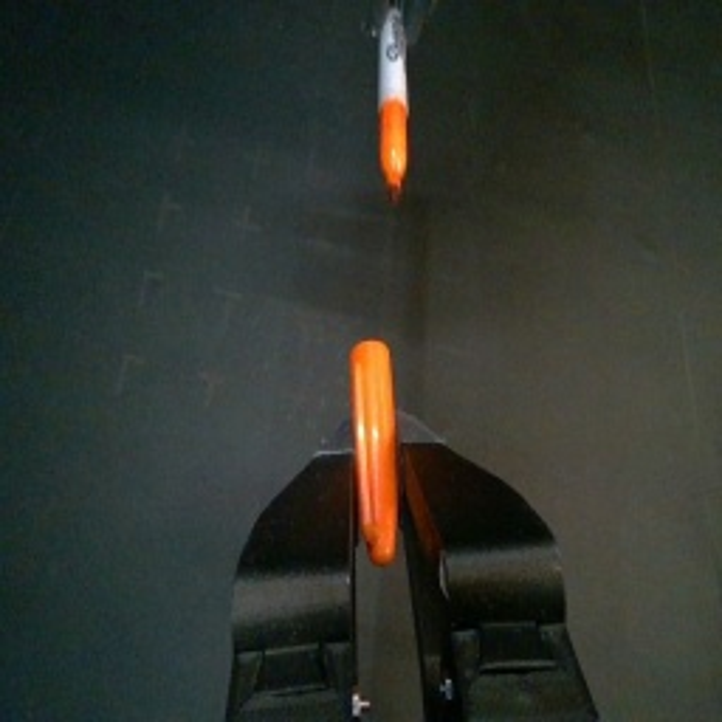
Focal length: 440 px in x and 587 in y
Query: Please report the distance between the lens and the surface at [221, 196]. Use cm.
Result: The camera is 29.0 cm from the surface at [221, 196].
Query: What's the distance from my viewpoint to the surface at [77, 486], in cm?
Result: It's about 23.4 cm away.
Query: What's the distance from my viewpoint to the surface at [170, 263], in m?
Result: Roughly 0.273 m.
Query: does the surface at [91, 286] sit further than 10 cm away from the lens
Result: Yep.
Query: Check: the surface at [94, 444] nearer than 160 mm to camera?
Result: Nope.
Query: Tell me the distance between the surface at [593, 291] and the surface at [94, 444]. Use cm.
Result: approx 32.4 cm
